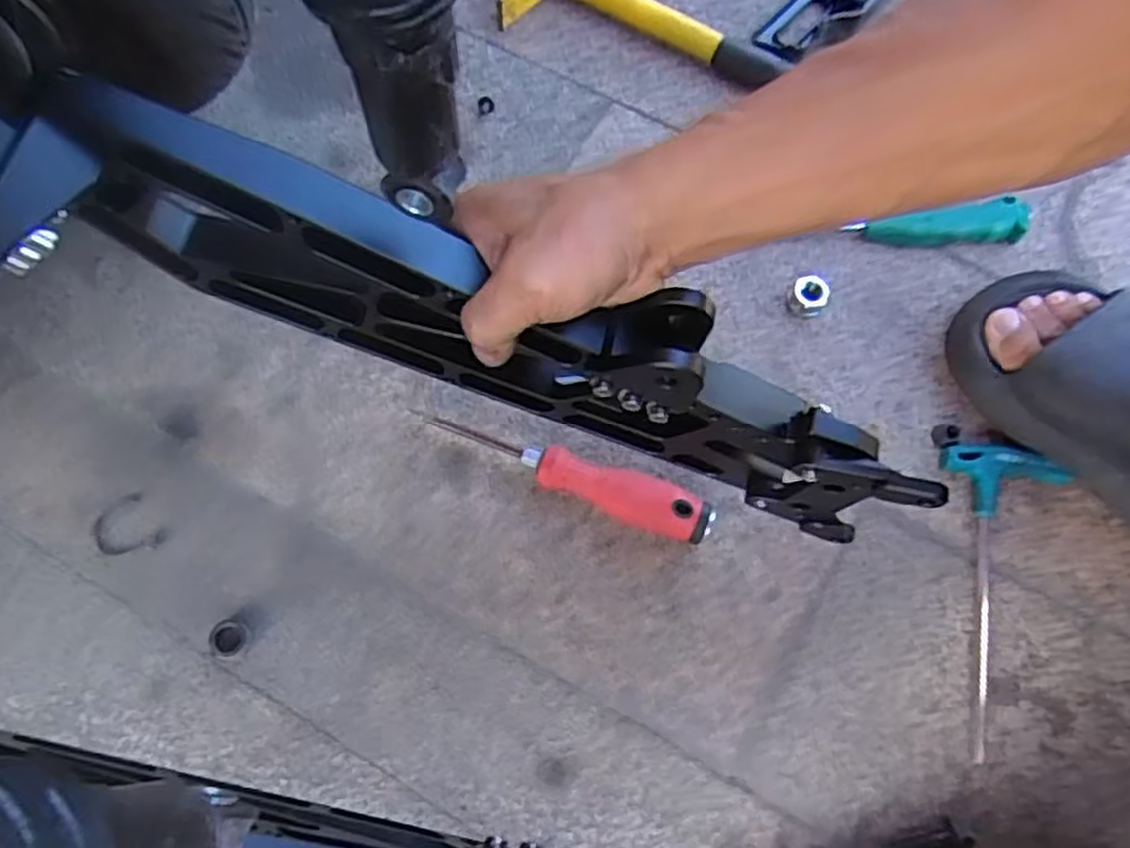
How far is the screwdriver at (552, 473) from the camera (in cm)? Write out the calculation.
Edges: (426, 421), (713, 518)
Physical size across the view ≈ 19.4 cm
Size in pixels = sqrt((713 - 426)^2 + (518 - 421)^2) = 303 px
Focal length ≈ 790 px
Distance from the camera = focal length * physical size / size in pixels = 790 * 19.4 / 303 = 50.6 cm
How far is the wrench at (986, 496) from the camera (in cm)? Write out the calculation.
Edges: (941, 425), (980, 765)
Physical size across the view ≈ 21.3 cm
Size in pixels = sqrt((980 - 941)^2 + (765 - 425)^2) = 342 px
Distance from the camera = focal length * physical size / size in pixels = 790 * 21.3 / 342 = 49.2 cm
